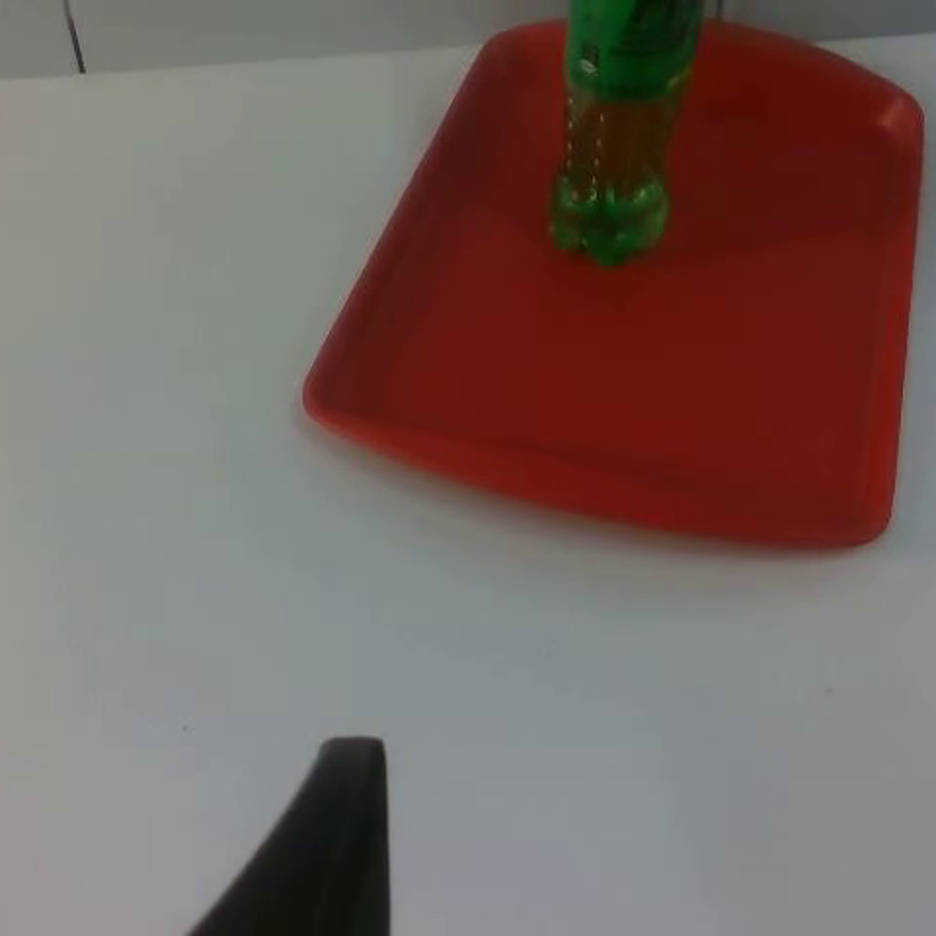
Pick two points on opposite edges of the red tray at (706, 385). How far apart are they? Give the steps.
Actual size ≈ 25.7 cm
Edge pixels: (384, 235), (906, 305)
Size in pixels = √((906 - 384)² + (305 - 235)²) = 527 px
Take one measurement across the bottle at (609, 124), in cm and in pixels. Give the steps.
Actual size ≈ 4.9 cm
Edge pixels: (565, 117), (669, 135)
Size in pixels = √((669 - 565)² + (135 - 117)²) = 106 px
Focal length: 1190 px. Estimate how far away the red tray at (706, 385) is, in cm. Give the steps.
Depth = focal length × actual size / size in pixels = 1190 × 25.7 / 527 = 58.0 cm
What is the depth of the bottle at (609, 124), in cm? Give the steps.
Depth = focal length × actual size / size in pixels = 1190 × 4.9 / 106 = 55.0 cm
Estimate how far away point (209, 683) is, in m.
0.455
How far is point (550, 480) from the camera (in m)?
0.490
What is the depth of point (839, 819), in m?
0.421
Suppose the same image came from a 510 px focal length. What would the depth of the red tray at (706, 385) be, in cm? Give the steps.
Depth = focal length × actual size / size in pixels = 510 × 25.7 / 527 = 24.9 cm
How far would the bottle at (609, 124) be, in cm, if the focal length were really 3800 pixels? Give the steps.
Depth = focal length × actual size / size in pixels = 3800 × 4.9 / 106 = 175.7 cm
